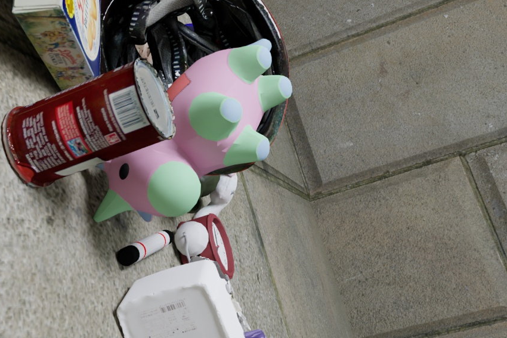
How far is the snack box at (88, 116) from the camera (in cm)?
44.4
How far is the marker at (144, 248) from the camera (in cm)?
60.6
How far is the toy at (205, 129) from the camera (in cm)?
53.8
